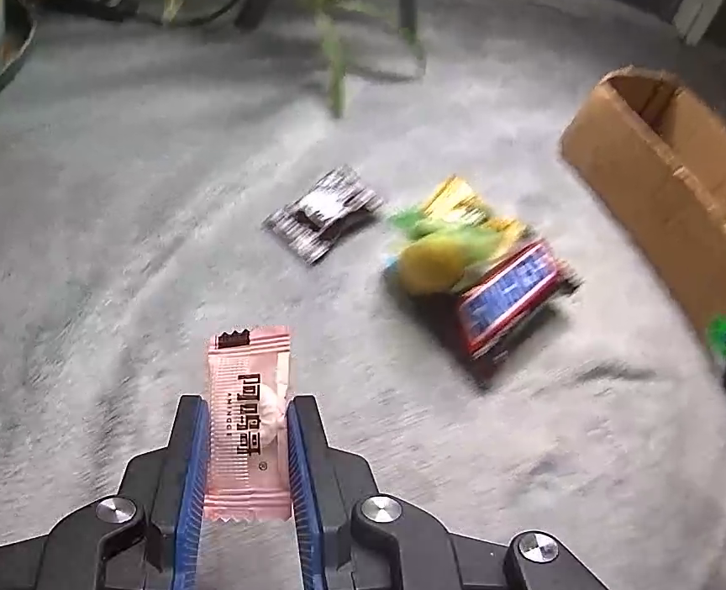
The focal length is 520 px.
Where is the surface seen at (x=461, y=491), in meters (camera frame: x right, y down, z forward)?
(0.038, 0.070, 0.177)

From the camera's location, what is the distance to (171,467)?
0.291 ft

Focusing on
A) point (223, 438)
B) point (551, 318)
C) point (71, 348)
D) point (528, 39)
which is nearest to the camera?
point (223, 438)

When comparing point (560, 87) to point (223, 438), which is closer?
point (223, 438)

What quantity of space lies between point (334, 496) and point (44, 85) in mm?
257

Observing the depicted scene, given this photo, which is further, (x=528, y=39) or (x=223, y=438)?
(x=528, y=39)

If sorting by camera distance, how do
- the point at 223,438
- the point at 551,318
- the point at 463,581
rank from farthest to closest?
the point at 551,318
the point at 223,438
the point at 463,581

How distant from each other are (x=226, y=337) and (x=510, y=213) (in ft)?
0.63

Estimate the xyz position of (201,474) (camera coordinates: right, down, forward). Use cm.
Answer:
(-3.1, 3.6, 9.5)

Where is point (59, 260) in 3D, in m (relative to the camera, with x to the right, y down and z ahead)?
(-0.115, -0.013, 0.172)

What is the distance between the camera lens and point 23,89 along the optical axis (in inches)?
8.45

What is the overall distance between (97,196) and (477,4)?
42.8cm

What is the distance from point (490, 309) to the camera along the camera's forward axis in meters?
0.20

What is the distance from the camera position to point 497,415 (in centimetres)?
19.9

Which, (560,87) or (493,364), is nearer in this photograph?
(493,364)

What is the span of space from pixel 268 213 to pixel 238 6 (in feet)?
0.64

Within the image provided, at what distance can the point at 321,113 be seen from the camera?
268mm

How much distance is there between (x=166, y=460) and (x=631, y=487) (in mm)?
204

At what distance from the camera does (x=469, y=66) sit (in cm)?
35.7

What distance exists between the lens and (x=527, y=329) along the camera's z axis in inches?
9.00

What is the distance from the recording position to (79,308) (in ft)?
0.54

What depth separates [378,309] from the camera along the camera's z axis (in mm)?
208

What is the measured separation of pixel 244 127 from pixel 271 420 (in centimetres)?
17.3
